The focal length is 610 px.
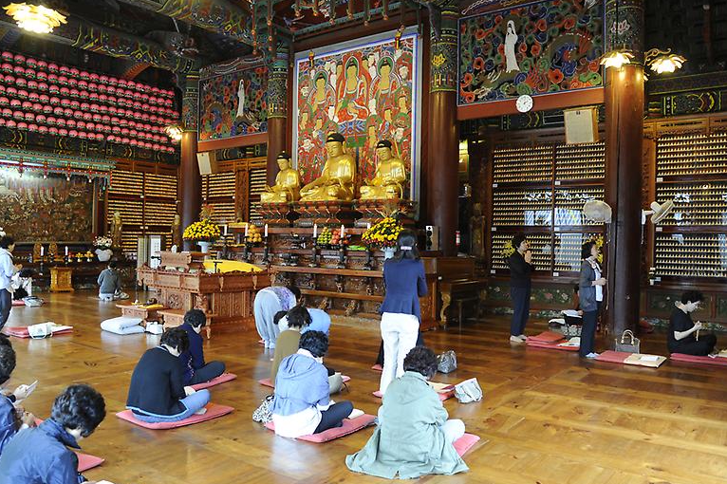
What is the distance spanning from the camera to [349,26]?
10.0 m

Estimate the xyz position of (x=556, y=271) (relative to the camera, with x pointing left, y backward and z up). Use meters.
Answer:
(-2.91, -9.27, -0.45)

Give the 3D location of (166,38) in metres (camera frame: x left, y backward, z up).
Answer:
(3.63, -11.32, 3.75)

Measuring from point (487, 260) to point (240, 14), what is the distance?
556 centimetres

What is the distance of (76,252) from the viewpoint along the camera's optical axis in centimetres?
1261

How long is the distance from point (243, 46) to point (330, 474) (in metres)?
10.2

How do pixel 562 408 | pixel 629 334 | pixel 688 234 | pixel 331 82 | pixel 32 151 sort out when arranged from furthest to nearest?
pixel 32 151
pixel 331 82
pixel 688 234
pixel 629 334
pixel 562 408

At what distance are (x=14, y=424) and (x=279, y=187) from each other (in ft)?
23.9

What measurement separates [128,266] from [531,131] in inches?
346

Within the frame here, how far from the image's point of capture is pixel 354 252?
843cm

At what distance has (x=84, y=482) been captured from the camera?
2.78 meters

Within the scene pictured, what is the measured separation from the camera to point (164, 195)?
1443 centimetres

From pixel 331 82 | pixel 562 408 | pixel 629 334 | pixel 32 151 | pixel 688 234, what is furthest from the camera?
pixel 32 151

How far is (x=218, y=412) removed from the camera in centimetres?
398

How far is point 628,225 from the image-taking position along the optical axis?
7.01 m

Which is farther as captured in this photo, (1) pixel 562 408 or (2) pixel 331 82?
(2) pixel 331 82

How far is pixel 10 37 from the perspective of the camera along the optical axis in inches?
457

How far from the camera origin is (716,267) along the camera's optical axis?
8201mm

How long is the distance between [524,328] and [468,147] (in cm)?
378

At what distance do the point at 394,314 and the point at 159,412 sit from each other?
5.49ft

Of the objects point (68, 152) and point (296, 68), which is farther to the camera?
point (68, 152)

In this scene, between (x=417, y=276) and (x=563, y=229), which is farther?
(x=563, y=229)

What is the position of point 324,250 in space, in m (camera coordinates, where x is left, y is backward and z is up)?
(0.57, -8.85, -0.12)
